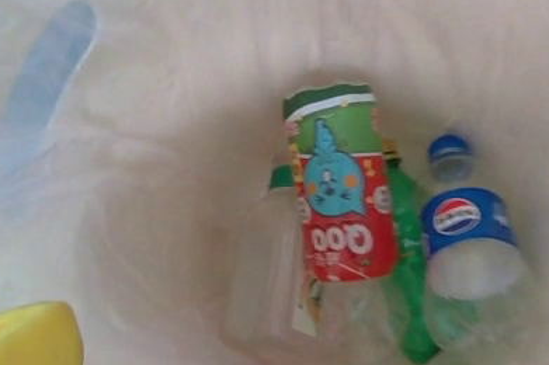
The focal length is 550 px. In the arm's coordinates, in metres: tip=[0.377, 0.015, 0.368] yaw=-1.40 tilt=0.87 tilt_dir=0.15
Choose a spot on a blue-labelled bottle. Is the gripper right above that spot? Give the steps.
Blue-labelled bottle: pixel (472, 239)
Where the gripper would land: (338, 356)
Offset right in the picture ~ 0.074 m
Offset up in the picture ~ 0.060 m
Picture right, in the arm's axes = (cos(yaw), sin(yaw)) = (cos(-1.40), sin(-1.40)) = (0.170, -0.985)
Picture up, in the arm's axes = (-sin(yaw), cos(yaw)) = (0.985, 0.170)
Move = offset right * picture right + offset up * picture up = 0.074 * (0.170, -0.985) + 0.060 * (0.985, 0.170) = (0.072, -0.063) m
Target = tip + move = (0.377, 0.015) + (0.072, -0.063) = (0.449, -0.048) m
Distance to move = sqrt(0.072**2 + (-0.063)**2) = 0.096 m
Lined up (within 0.02 m)? 0.096 >= 0.02, so no
